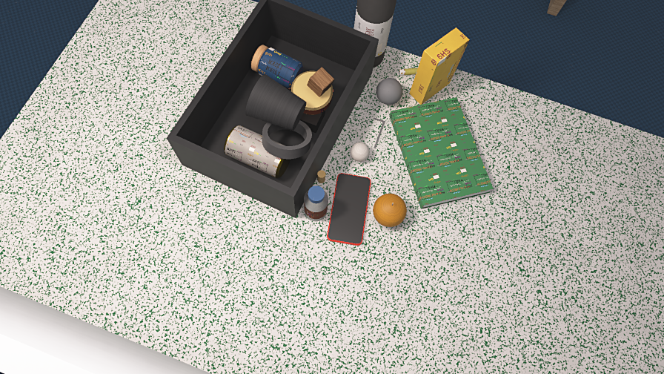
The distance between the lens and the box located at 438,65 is 97 centimeters.
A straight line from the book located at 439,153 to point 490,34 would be 136 centimeters long.
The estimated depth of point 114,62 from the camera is 111 centimeters.
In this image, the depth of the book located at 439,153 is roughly 103 centimeters.
